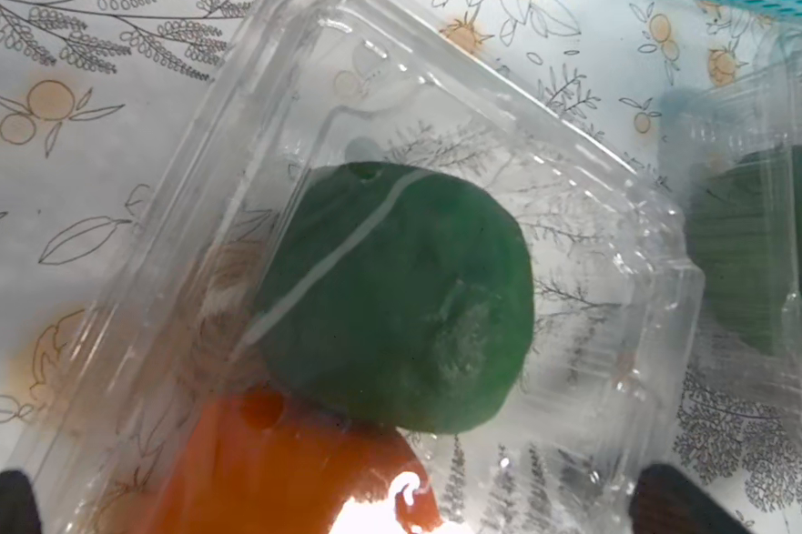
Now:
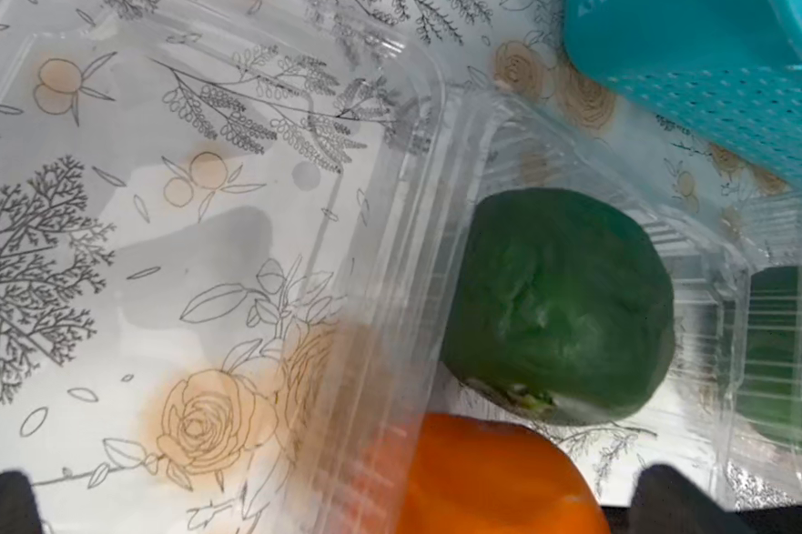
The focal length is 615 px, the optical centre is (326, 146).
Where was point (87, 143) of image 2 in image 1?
out of view
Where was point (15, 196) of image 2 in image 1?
out of view
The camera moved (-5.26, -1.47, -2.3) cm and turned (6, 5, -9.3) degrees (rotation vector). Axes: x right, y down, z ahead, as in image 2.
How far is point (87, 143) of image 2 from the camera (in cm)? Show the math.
Match in image 1: out of view, so can't triangulate
Estimated depth ≈ 16.9 cm
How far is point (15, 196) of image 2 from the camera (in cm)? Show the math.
Match in image 1: out of view, so can't triangulate
Estimated depth ≈ 15.9 cm
